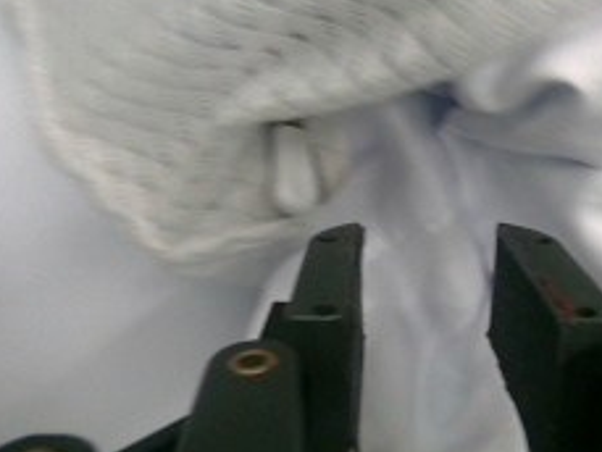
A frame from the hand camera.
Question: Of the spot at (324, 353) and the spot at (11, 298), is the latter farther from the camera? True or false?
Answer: True.

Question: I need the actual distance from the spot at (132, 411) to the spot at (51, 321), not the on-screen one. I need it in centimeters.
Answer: 3.3

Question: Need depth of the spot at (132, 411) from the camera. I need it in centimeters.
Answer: 15.6

